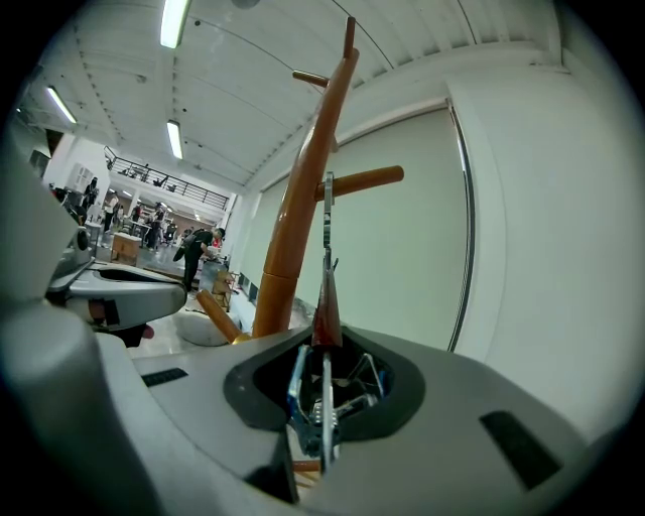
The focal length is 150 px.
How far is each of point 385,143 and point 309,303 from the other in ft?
4.869

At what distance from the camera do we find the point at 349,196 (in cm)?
121.8

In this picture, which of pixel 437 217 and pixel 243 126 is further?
pixel 243 126

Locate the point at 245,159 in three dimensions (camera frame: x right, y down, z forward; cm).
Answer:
(-164.4, -196.1, 263.3)

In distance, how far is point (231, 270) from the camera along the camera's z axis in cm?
326.9

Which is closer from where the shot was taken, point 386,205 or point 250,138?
point 386,205

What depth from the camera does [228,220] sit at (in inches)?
168.97

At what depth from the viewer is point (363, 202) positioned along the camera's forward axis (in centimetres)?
109.6

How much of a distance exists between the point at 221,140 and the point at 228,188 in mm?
1699

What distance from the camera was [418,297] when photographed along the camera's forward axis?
68.8 centimetres

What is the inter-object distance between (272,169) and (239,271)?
2.326m

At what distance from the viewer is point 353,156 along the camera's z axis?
128.8 centimetres

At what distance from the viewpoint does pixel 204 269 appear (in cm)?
272.9

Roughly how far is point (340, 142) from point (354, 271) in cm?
139.5

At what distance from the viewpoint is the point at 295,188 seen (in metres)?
0.132

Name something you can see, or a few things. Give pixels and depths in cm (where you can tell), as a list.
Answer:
- clothes hanger (325, 301)
- side peg (365, 182): 13.9 cm
- thin metal hook (329, 216)

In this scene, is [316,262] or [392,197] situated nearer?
[392,197]

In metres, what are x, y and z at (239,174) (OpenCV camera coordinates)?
(-2.167, -2.021, 3.294)
